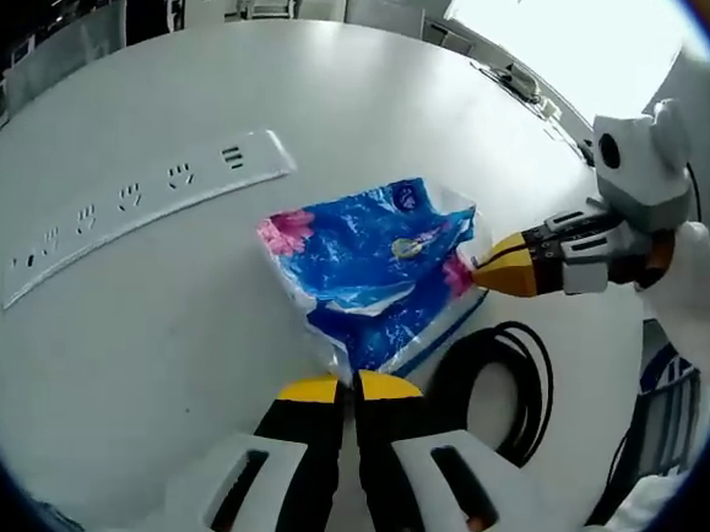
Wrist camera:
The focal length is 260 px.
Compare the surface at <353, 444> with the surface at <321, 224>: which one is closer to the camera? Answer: the surface at <353, 444>
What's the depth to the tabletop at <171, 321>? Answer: around 0.108 metres
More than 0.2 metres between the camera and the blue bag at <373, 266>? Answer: no
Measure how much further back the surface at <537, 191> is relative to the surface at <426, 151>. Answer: around 0.063 metres
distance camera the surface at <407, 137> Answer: around 0.243 metres
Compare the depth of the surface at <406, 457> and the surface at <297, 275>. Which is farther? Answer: the surface at <297, 275>
